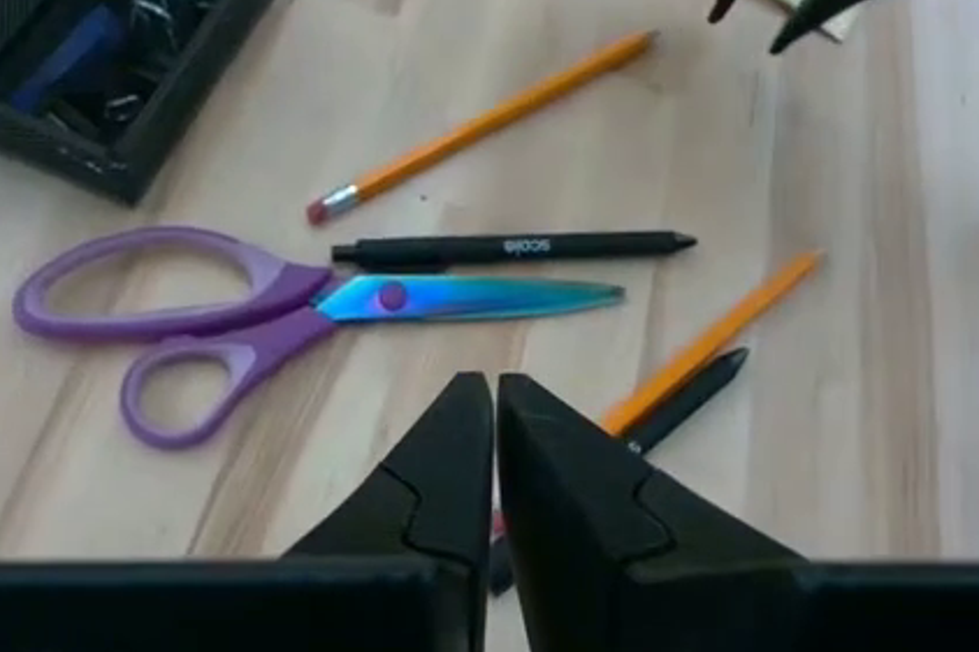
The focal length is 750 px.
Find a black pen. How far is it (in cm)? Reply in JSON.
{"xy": [516, 249], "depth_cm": 28.2}
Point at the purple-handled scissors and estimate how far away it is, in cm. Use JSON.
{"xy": [258, 302], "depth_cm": 25.3}
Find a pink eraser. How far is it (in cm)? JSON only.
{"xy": [318, 212], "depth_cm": 27.7}
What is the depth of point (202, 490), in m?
0.236
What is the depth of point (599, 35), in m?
0.342
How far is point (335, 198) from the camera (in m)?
0.279
